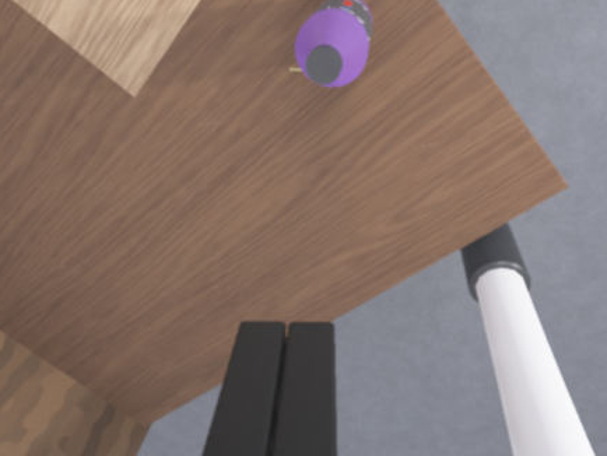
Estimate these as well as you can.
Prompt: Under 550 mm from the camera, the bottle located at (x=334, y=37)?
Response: Yep.

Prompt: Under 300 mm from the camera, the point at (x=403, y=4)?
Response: Nope.

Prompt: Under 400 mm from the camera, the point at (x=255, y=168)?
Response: Nope.

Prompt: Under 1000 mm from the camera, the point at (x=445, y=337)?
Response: Nope.

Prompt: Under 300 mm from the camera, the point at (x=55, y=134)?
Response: Nope.

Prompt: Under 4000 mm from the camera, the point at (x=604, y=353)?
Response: Yep.

